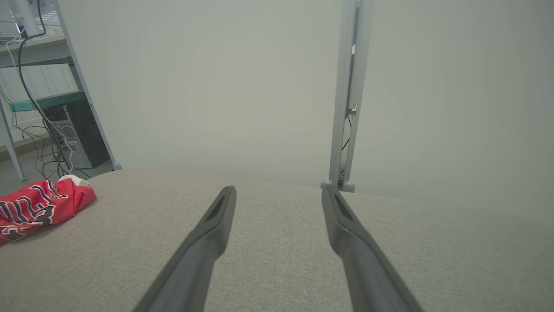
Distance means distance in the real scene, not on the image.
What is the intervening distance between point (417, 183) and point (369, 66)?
1.290ft

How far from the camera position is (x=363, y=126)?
64.9 cm

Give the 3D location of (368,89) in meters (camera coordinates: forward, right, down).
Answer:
(0.598, 0.258, -0.235)

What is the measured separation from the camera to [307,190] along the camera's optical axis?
48.0 centimetres

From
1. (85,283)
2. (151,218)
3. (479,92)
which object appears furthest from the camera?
(479,92)

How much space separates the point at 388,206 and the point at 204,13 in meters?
0.707

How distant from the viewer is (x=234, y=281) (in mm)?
260

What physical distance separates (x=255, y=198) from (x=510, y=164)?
28.27 inches

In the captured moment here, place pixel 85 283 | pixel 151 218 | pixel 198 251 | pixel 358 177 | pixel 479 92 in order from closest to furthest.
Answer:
pixel 198 251 < pixel 85 283 < pixel 151 218 < pixel 479 92 < pixel 358 177

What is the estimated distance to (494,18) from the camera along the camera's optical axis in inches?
17.65

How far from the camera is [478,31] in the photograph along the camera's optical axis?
18.46 inches

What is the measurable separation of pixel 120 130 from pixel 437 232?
3.649 ft

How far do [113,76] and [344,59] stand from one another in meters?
0.823

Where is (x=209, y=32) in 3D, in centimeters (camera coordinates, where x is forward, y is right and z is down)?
(63.2, -20.2, -42.2)

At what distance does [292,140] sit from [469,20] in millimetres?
531

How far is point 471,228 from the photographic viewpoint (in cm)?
34.3

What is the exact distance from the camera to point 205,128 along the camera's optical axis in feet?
2.576

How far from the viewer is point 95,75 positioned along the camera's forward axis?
0.792 metres

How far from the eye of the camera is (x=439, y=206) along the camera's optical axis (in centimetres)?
41.0

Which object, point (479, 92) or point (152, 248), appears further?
point (479, 92)

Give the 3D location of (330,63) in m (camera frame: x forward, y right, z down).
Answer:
(0.592, 0.151, -0.307)

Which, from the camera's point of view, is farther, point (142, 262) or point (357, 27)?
point (357, 27)

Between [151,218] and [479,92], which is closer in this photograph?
[151,218]
